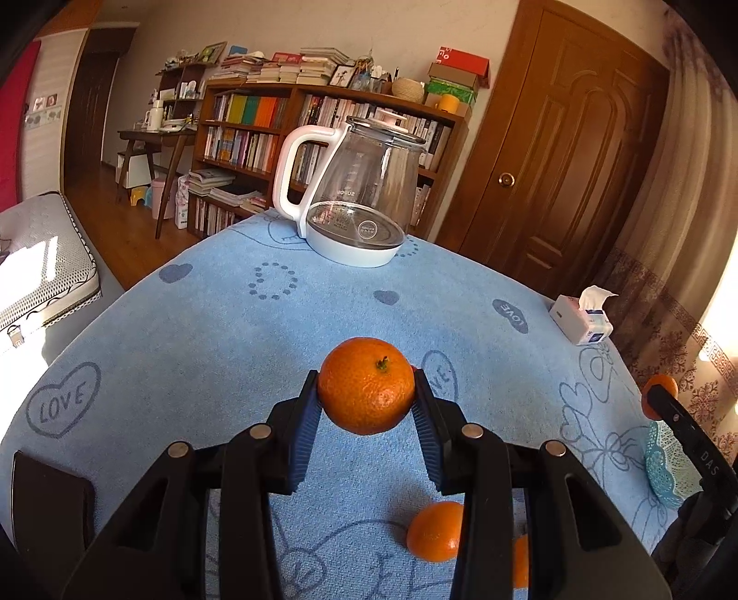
Determine whether the mandarin at pixel 366,386 is wider than 2 centimetres. Write 1 for yes and 0 for no. 1
Please tell me whether the blue tablecloth at pixel 231,332 or the mandarin at pixel 366,386 is farther from the camera. blue tablecloth
Based on this photo, what's the distance between the blue tablecloth at pixel 231,332 and the mandarin at pixel 366,386? (in cm) Digits only. 17
